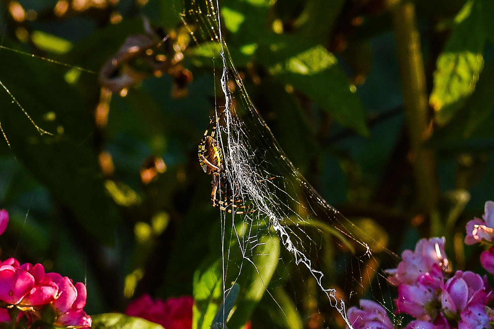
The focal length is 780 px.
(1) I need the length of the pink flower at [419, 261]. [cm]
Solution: 2.5
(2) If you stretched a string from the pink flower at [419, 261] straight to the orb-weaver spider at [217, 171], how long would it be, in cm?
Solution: 12.0
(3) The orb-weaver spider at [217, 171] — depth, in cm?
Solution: 36.9
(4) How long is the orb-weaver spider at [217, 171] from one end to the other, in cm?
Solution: 4.4
